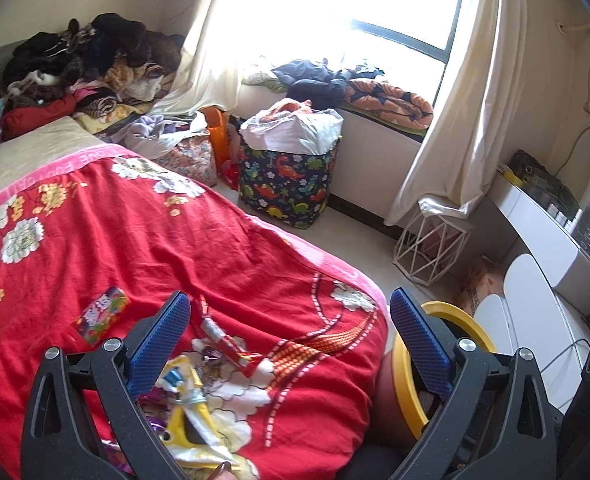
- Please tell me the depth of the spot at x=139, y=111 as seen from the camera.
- 115.2 cm
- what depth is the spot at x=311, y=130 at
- 103.5 cm
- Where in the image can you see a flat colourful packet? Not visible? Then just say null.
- x=103, y=320
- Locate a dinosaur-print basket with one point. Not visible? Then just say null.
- x=287, y=184
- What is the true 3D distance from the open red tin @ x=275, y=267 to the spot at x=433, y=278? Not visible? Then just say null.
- null
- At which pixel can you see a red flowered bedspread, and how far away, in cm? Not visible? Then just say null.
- x=134, y=244, 29.6 cm
